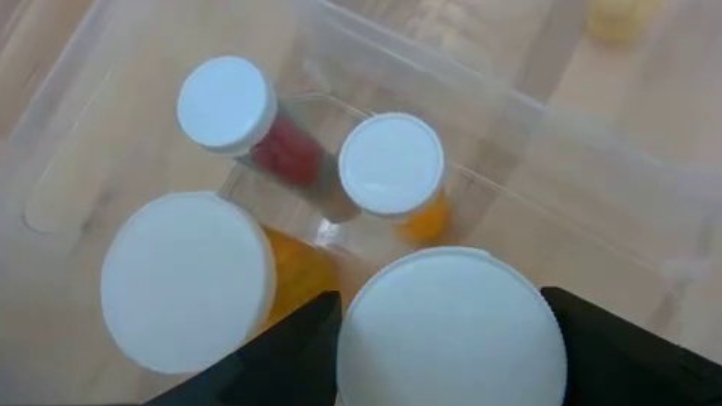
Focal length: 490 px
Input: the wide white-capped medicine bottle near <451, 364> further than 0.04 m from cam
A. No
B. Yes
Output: B. Yes
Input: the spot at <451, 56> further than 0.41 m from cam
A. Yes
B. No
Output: B. No
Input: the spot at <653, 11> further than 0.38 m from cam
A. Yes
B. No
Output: B. No
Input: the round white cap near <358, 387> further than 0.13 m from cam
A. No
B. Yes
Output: A. No
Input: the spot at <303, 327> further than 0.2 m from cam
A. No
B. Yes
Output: A. No
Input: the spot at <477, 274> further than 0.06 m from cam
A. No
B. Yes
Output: B. Yes
